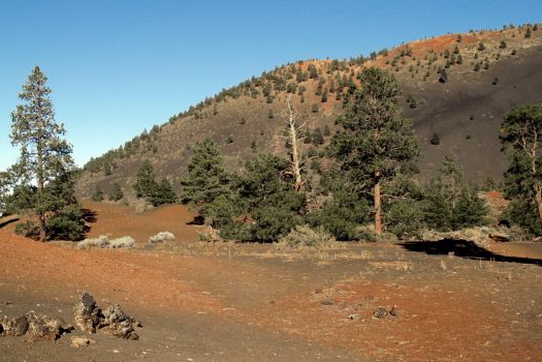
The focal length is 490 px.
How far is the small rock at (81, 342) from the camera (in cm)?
784.0
